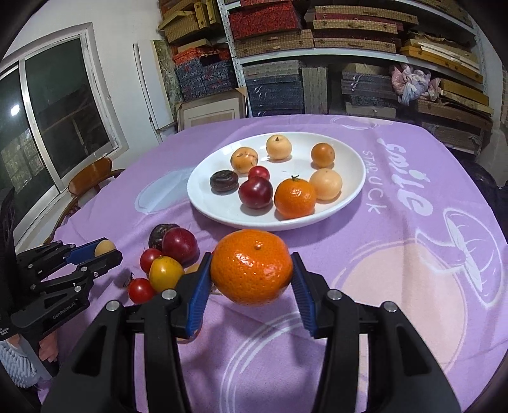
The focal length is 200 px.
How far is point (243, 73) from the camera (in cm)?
116.7
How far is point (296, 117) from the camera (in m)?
0.58
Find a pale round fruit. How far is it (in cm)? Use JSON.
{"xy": [327, 182], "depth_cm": 21.7}
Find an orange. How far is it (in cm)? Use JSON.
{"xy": [251, 267], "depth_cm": 9.8}
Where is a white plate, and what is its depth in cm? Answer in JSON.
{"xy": [226, 210], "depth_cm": 25.5}
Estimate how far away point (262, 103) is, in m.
1.27
